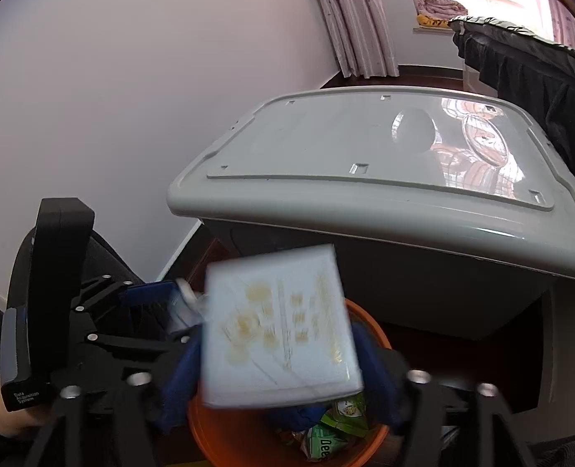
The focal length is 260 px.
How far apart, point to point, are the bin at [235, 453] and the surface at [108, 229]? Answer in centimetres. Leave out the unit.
57.6
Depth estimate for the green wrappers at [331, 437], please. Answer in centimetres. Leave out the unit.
27.1
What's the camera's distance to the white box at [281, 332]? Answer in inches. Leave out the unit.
4.0
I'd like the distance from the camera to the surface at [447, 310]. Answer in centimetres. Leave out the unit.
33.8
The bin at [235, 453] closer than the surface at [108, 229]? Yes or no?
Yes.
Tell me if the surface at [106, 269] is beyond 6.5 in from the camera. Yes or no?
Yes.
